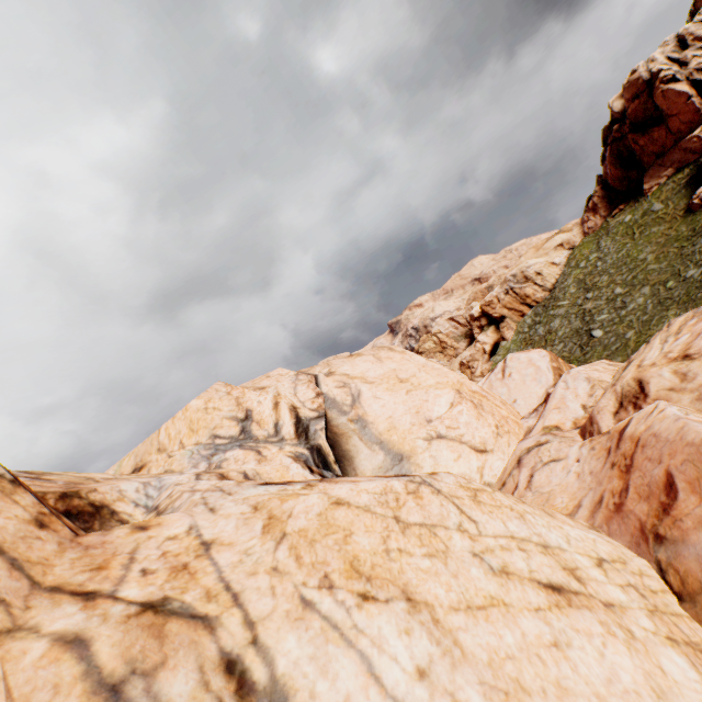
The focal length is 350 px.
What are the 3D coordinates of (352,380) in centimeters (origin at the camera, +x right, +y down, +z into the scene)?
(7, 128, 1545)

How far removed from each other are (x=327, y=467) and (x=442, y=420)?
558 cm

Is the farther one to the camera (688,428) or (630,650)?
(688,428)

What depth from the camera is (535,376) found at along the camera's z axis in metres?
16.4

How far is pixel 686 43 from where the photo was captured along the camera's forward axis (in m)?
36.5

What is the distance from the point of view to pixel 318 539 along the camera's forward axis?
4.89 metres

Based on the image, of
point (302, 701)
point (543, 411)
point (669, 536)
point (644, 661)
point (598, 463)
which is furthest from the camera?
point (543, 411)

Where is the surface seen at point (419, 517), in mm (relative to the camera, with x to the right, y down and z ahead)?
(1160, 2811, 5938)

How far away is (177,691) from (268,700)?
0.76 meters

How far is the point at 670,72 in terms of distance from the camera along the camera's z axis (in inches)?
1414

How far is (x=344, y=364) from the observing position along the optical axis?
55.3ft

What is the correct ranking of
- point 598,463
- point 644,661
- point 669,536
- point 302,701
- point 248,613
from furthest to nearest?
point 598,463 → point 669,536 → point 644,661 → point 248,613 → point 302,701

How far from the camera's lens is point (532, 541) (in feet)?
19.8

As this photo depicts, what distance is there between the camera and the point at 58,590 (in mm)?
3070

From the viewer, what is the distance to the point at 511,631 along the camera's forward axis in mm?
4312

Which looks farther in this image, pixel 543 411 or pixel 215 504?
pixel 543 411

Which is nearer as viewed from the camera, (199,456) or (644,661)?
(644,661)

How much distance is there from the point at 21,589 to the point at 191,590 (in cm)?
140

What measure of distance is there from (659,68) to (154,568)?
5705cm

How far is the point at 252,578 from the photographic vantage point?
3998 millimetres

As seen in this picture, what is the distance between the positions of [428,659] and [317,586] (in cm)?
136

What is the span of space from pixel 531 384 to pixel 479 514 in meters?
11.9

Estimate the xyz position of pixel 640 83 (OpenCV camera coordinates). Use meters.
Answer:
(31.47, -29.08, 38.22)
